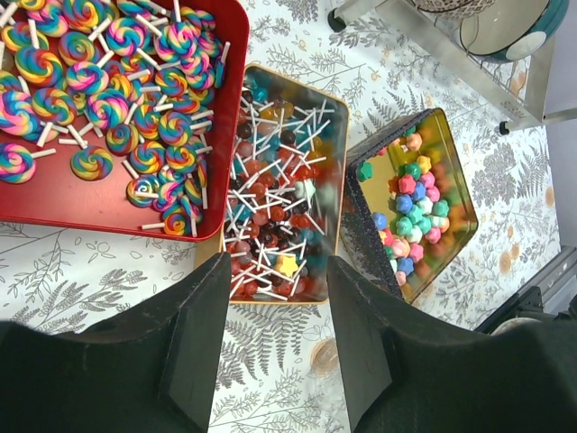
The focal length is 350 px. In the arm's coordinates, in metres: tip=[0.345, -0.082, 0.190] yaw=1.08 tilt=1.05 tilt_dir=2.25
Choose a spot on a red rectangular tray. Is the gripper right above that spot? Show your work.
Red rectangular tray: pixel (55, 198)
Spot straight below the gripper: (165, 249)
Error right in the image ≈ -0.079 m
Error up in the image ≈ 0.037 m
Image right, in the arm's axes = (cos(yaw), sin(yaw)) = (cos(1.08), sin(1.08)) = (0.471, 0.882)
Image up, in the arm's axes = (-sin(yaw), cos(yaw)) = (-0.882, 0.471)
Move = error right * image right + error up * image up = -0.079 * (0.471, 0.882) + 0.037 * (-0.882, 0.471) = (-0.070, -0.052) m
Target = tip + move = (0.345, -0.082) + (-0.070, -0.052) = (0.275, -0.134) m
Distance to move = sqrt((-0.070)^2 + (-0.052)^2) = 0.087 m
Lined up (within 0.02 m)? 0.087 >= 0.02, so no
